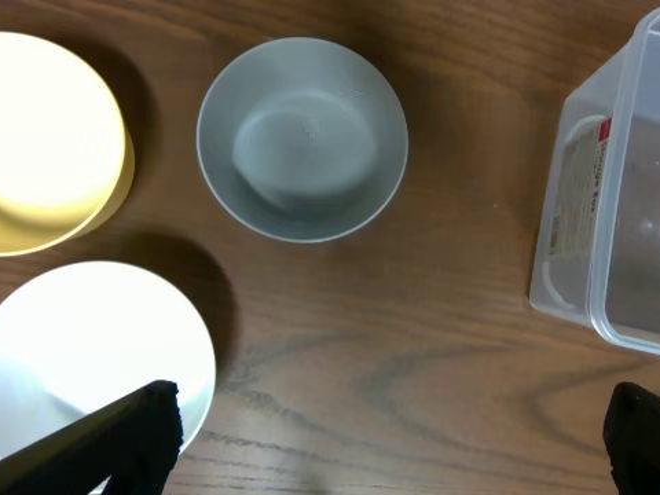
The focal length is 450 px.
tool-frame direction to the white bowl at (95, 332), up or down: down
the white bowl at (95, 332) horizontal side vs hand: left
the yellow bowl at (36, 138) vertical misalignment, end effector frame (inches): 0.5 up
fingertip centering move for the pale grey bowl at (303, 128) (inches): 2.2 left, 0.5 up
